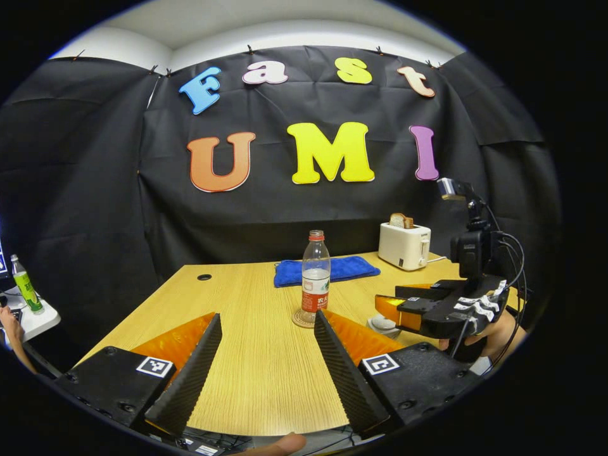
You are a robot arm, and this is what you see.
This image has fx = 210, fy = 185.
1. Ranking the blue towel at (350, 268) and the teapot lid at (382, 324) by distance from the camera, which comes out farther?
the blue towel
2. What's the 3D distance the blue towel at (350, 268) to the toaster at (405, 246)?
207 millimeters
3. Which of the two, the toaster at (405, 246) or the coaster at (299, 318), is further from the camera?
the toaster
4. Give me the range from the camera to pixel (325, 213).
790 millimeters
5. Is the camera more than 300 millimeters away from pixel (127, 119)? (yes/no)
yes
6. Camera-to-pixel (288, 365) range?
249 millimeters
